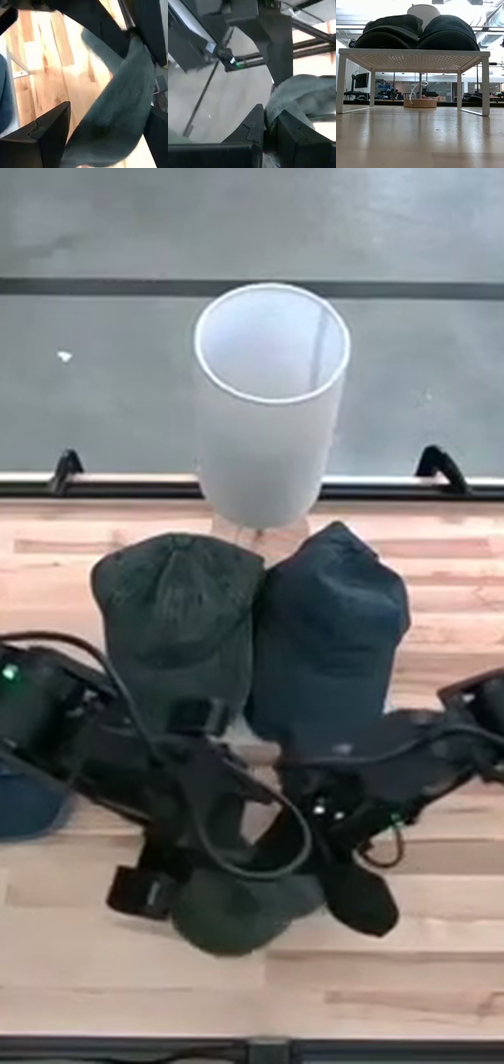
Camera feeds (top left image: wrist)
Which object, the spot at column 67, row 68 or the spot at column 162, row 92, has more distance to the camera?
spot at column 67, row 68
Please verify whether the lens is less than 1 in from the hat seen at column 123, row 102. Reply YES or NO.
NO
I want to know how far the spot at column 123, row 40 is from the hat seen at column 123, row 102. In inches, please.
1.3
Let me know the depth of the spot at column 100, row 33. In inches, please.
2.9
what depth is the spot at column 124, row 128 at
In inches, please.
3.2
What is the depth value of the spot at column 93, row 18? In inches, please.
2.8
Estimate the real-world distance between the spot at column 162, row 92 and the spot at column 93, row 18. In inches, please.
13.8
